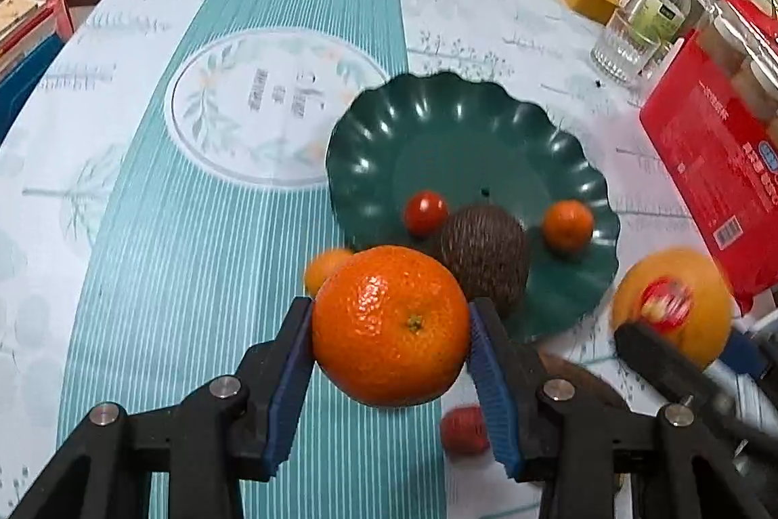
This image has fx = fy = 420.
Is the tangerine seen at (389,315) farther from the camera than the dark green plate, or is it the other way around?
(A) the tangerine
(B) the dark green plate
(B) the dark green plate
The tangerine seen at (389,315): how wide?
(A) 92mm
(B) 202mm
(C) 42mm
(C) 42mm
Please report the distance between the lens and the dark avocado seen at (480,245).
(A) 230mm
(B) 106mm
(A) 230mm
